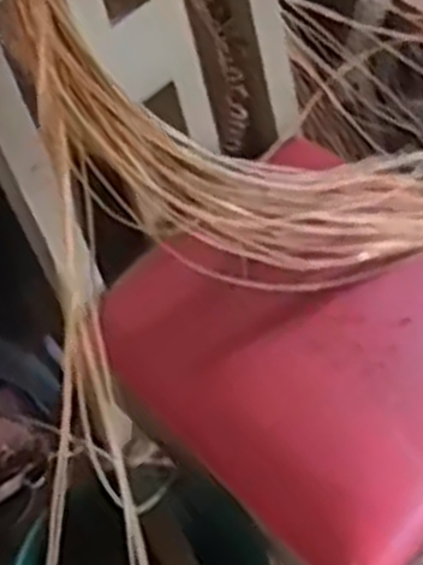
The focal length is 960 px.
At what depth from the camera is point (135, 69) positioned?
1035mm

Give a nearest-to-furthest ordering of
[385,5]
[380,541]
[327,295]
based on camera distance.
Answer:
[380,541], [327,295], [385,5]

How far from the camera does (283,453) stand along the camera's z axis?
1.021 metres

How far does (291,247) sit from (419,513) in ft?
1.021

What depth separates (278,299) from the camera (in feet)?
3.482

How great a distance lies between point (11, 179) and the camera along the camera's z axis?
95.6 cm

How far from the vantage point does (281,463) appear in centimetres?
101.9

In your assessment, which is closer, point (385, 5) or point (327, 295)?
point (327, 295)

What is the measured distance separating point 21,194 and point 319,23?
1.710 feet

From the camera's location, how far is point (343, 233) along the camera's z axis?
1.053 meters

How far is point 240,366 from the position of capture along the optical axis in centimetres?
105.7

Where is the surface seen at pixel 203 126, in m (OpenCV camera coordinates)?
(-0.009, -0.183, 1.130)

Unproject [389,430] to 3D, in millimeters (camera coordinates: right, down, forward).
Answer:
(187, 156, 1001)

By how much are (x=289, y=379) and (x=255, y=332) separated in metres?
0.064

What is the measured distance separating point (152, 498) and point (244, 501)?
3.94 inches

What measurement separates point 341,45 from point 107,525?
0.705m

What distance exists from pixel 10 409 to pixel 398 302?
686mm

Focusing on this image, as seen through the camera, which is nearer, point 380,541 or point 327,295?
point 380,541

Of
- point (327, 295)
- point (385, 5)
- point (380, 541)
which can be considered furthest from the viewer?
point (385, 5)

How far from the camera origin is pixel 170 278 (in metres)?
1.080

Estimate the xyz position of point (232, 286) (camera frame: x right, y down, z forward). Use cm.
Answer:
(2.4, 0.5, 106.3)

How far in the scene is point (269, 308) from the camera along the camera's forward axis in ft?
3.477
